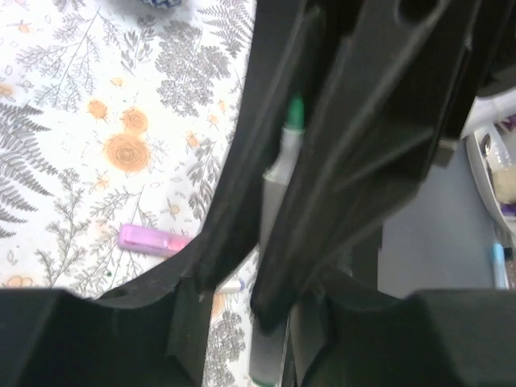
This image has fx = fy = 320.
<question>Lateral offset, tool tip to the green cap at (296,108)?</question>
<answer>Right 1.3 cm.</answer>
